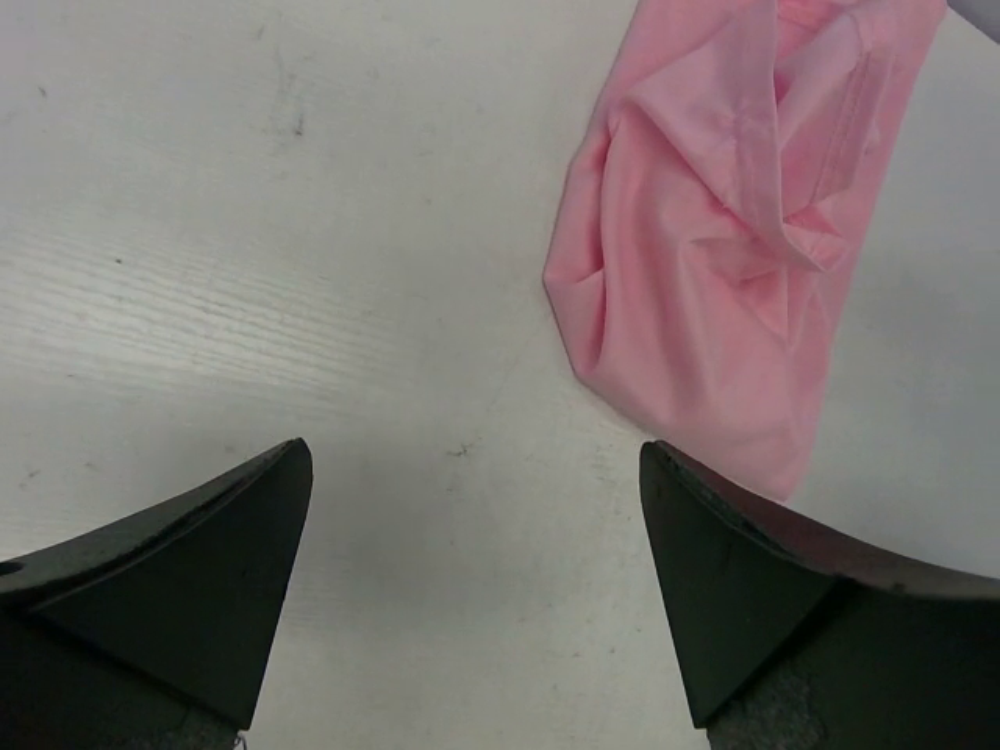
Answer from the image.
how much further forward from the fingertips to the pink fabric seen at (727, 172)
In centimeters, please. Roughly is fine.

18 centimeters

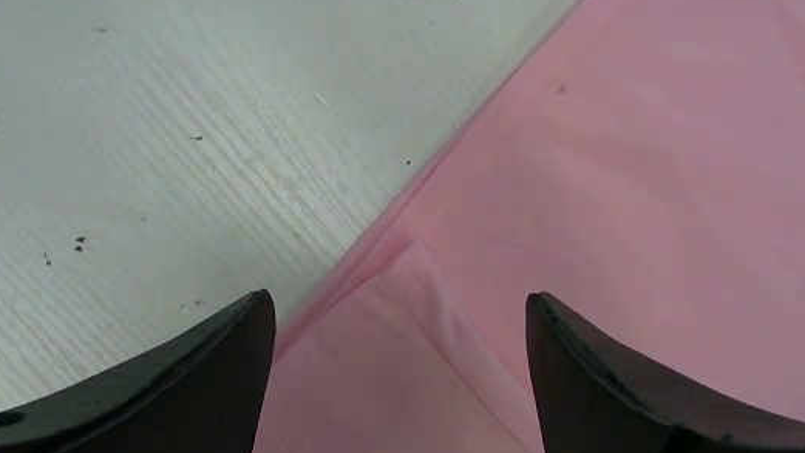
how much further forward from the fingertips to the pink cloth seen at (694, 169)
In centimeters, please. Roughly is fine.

11 centimeters

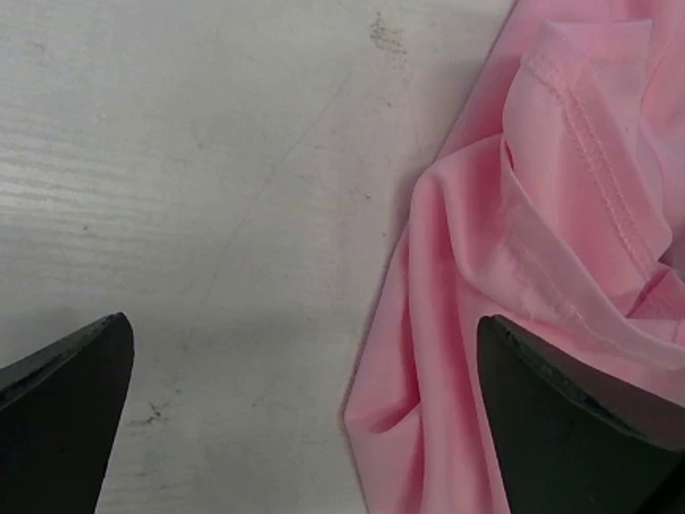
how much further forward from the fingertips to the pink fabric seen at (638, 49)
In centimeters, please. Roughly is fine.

14 centimeters

